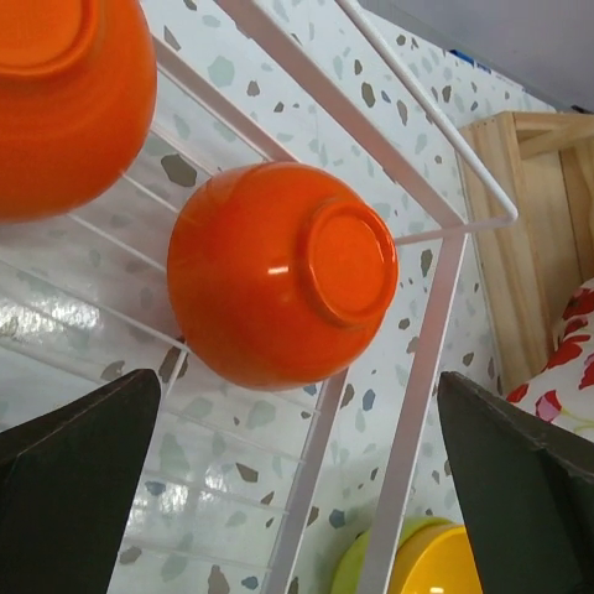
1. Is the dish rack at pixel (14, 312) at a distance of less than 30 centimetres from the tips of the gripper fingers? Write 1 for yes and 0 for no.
1
